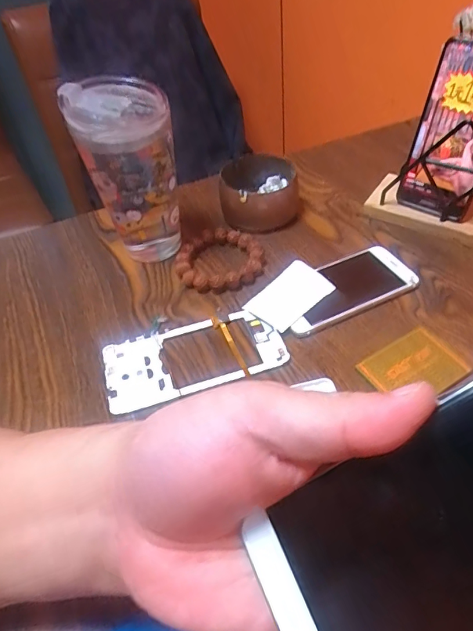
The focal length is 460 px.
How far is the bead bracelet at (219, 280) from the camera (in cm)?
46.2
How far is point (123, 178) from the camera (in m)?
0.40
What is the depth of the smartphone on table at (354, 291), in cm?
43.3
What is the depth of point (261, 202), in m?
0.50
